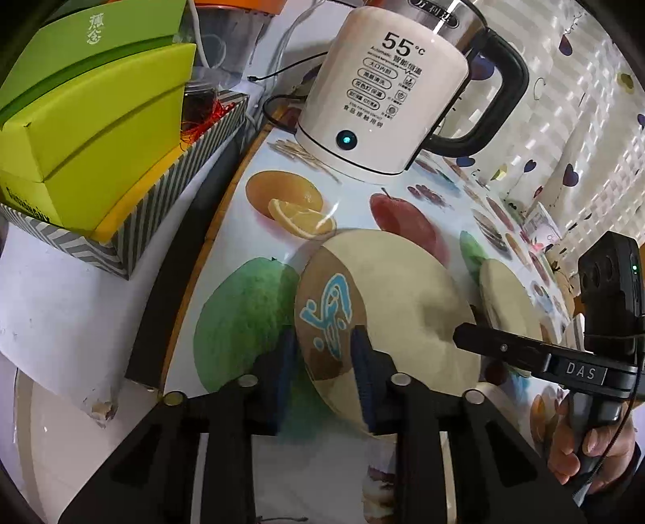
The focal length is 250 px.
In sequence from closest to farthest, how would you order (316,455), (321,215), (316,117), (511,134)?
(316,455)
(321,215)
(316,117)
(511,134)

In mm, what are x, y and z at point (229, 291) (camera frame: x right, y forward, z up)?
(-52, 135, -12)

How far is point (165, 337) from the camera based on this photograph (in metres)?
0.111

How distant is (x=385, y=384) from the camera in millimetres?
77

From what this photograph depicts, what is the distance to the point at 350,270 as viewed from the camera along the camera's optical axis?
16.1 cm

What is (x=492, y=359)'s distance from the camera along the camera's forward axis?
0.187 meters

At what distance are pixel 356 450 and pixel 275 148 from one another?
0.261 metres

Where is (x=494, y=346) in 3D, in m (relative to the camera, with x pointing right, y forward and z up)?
(0.114, 0.127, -0.050)

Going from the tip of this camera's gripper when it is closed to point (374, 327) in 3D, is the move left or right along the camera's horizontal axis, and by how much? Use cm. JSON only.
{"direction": "right", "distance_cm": 3.4}

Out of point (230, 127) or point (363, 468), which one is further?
point (230, 127)

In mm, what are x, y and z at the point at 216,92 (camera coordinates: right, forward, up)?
(-109, 194, 187)

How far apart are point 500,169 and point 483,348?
1.823 ft

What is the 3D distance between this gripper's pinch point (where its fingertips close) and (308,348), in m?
0.013

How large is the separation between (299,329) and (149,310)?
0.282ft

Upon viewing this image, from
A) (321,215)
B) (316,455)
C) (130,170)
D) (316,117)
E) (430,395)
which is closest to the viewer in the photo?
(430,395)

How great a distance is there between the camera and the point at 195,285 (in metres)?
0.130

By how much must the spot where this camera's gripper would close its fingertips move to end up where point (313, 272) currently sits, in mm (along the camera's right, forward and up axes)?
(-4, 13, 34)

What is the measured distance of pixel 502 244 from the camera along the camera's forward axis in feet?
1.118

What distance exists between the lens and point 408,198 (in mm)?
271

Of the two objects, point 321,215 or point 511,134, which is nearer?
point 321,215

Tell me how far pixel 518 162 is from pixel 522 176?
0.051 meters

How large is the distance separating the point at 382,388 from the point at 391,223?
181mm

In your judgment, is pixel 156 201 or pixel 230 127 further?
pixel 230 127

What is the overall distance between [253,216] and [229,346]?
3.64 inches

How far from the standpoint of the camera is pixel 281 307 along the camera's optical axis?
14.2 centimetres

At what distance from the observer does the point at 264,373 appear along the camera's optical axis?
84 mm

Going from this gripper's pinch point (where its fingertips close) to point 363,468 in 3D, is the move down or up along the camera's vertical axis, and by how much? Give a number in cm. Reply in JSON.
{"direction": "down", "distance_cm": 7.8}
